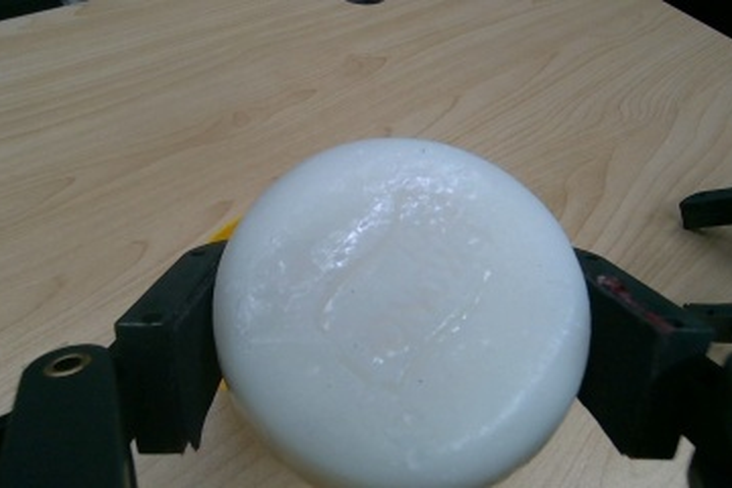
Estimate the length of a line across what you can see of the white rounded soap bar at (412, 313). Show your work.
Actual size ≈ 6.3 cm
Opposite edges: (214, 313), (588, 313)
Size in the image = 588 - 214 = 374 px
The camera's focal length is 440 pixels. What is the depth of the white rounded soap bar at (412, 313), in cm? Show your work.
Depth = focal length * actual size / size in the image = 440 * 6.3 / 374 = 7.4 cm
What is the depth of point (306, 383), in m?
0.067
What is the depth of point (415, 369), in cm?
6.7
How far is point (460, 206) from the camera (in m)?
0.077
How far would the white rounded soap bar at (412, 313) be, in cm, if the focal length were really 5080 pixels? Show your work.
Depth = focal length * actual size / size in the image = 5080 * 6.3 / 374 = 85.6 cm
